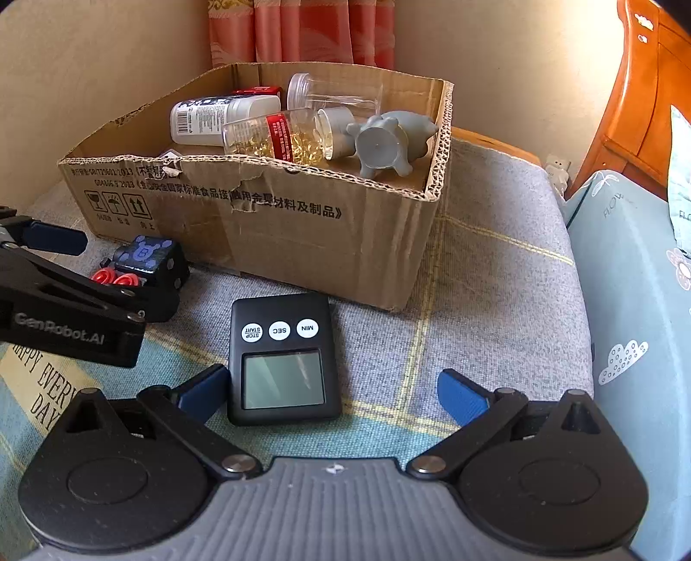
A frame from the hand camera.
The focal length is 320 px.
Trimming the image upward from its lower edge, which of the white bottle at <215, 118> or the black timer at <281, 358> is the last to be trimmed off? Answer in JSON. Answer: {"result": "the white bottle"}
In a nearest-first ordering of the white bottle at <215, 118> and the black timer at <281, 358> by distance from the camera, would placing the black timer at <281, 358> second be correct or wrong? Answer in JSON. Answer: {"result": "wrong"}
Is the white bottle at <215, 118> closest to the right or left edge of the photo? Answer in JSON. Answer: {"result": "left"}
